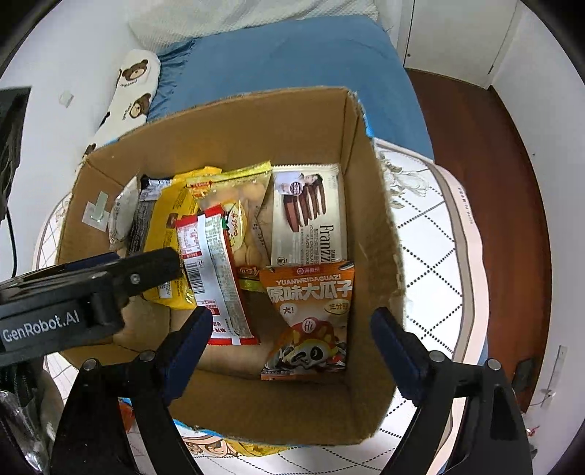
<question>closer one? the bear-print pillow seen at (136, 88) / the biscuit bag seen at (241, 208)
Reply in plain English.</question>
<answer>Depth-wise, of the bear-print pillow seen at (136, 88) and the biscuit bag seen at (241, 208), the nearer is the biscuit bag.</answer>
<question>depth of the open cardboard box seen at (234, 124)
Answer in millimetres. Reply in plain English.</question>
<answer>From the lens, the open cardboard box seen at (234, 124) is about 179mm away.</answer>
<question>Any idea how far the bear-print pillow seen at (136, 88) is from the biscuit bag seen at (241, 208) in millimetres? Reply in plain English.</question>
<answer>From the bear-print pillow seen at (136, 88) to the biscuit bag seen at (241, 208) it is 1183mm.</answer>
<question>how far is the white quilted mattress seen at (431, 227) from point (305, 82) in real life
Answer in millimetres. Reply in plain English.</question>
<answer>Between point (305, 82) and the white quilted mattress seen at (431, 227), the distance is 708mm.</answer>
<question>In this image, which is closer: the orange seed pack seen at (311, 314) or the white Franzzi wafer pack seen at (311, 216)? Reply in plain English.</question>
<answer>Comparing the orange seed pack seen at (311, 314) and the white Franzzi wafer pack seen at (311, 216), the smaller distance from the camera belongs to the orange seed pack.</answer>
